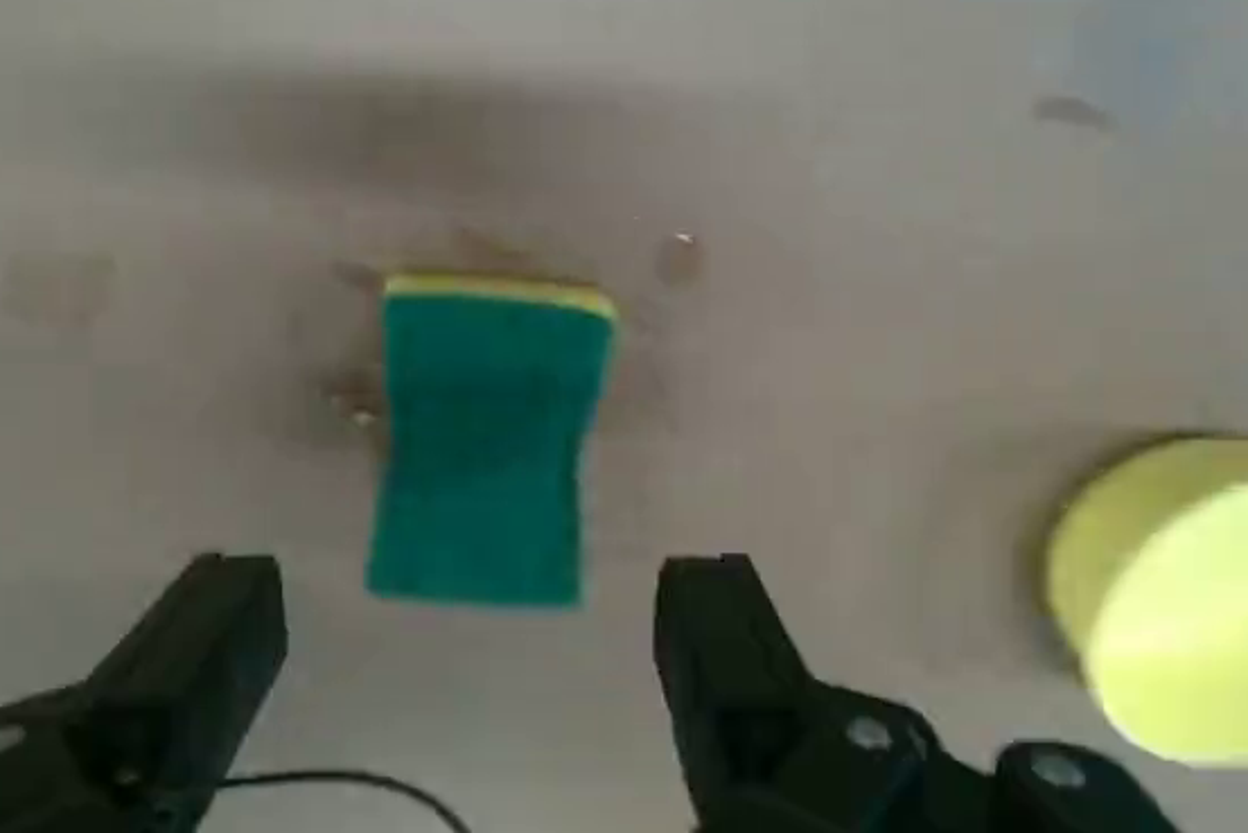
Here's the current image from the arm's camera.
teleop here, will the green sponge at 493,360 fit between the pads at 30 mm open?
A. Yes
B. No
-> B. No
What is the true length of the green sponge at 493,360, not its size in pixels?
A. 103 mm
B. 204 mm
C. 809 mm
D. 406 mm
-> A. 103 mm
Report the depth value at the yellow bowl at 1149,545.
A. 155 mm
B. 282 mm
-> B. 282 mm
